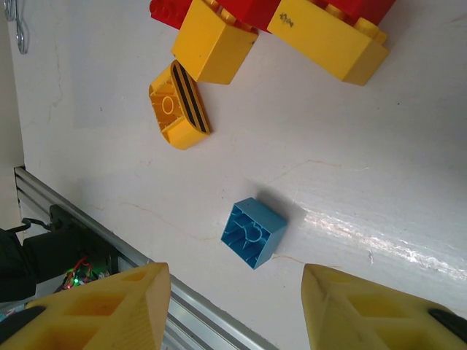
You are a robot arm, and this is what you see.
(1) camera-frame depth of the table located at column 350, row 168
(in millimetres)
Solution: 156 millimetres
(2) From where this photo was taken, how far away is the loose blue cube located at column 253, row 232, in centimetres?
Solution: 19 centimetres
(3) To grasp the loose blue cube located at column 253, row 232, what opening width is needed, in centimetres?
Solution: 4 centimetres
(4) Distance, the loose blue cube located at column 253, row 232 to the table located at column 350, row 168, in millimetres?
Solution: 75 millimetres
